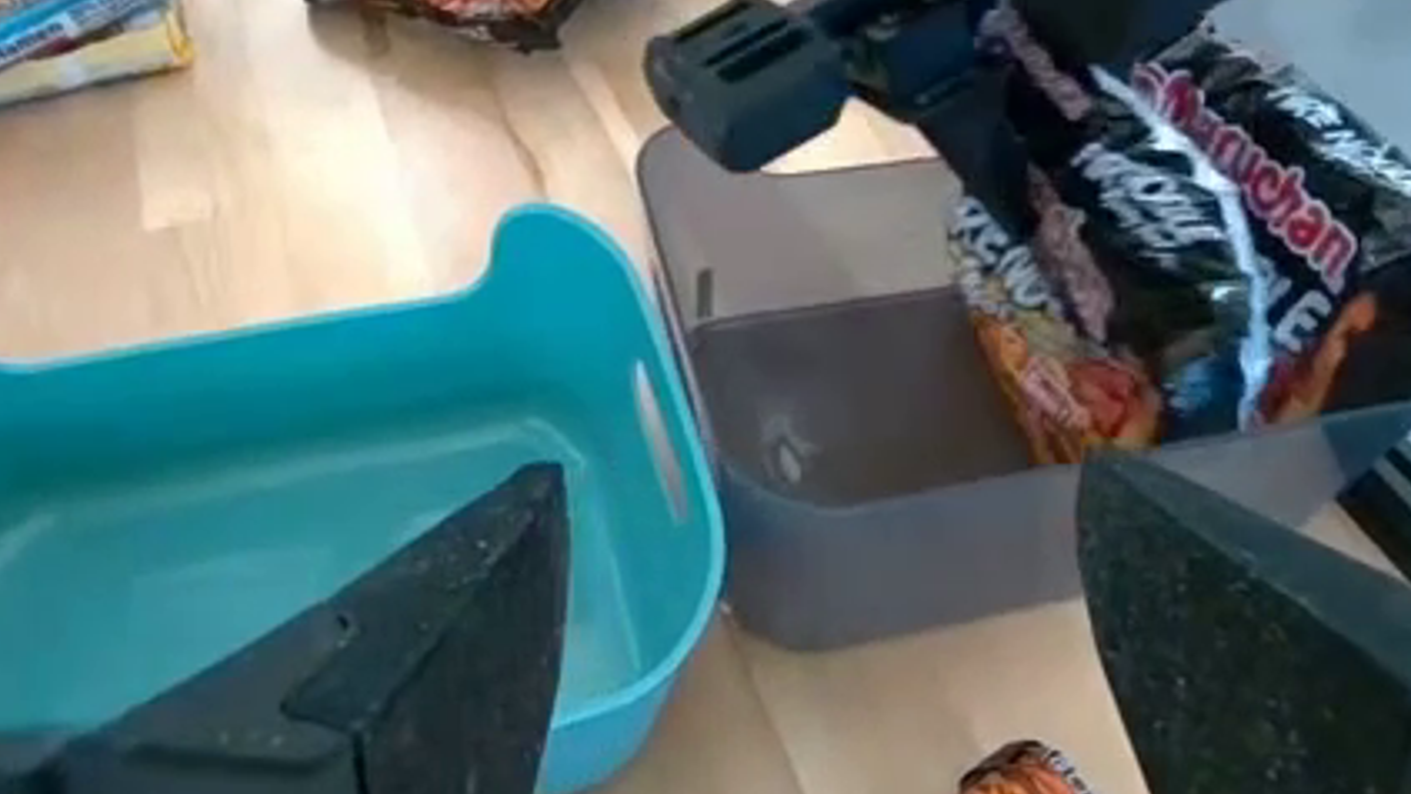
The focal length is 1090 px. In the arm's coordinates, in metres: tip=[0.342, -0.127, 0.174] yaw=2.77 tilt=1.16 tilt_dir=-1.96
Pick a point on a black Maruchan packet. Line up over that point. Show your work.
Black Maruchan packet: at (1399, 291)
Going straight down, the gripper lands: below the image
Offset right in the image ≈ 0.158 m
Offset up in the image ≈ 0.127 m
Image right, in the arm's axes = (cos(yaw), sin(yaw)) = (cos(2.77), sin(2.77)) = (-0.932, 0.363)
Image up, in the arm's axes = (-sin(yaw), cos(yaw)) = (-0.363, -0.932)
Move = offset right × image right + offset up × image up = 0.158 × (-0.932, 0.363) + 0.127 × (-0.363, -0.932) = (-0.193, -0.061) m
Goal = tip + move = (0.342, -0.127) + (-0.193, -0.061) = (0.149, -0.188) m
Distance to move = √((-0.193)² + (-0.061)²) = 0.202 m
Lined up before moving (within 0.02 m)? 0.202 ≥ 0.02, so no
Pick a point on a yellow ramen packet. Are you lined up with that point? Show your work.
Yellow ramen packet: at (141, 45)
Going straight down, the gripper lands: below the image
Offset right in the image ≈ -0.233 m
Offset up in the image ≈ 0.332 m
Image right, in the arm's axes = (cos(yaw), sin(yaw)) = (cos(2.77), sin(2.77)) = (-0.932, 0.363)
Image up, in the arm's axes = (-sin(yaw), cos(yaw)) = (-0.363, -0.932)
Move = offset right × image right + offset up × image up = -0.233 × (-0.932, 0.363) + 0.332 × (-0.363, -0.932) = (0.097, -0.394) m
Goal = tip + move = (0.342, -0.127) + (0.097, -0.394) = (0.439, -0.521) m
Distance to move = √(0.097² + (-0.394)²) = 0.406 m
Lined up (within 0.02 m)? 0.406 ≥ 0.02, so no
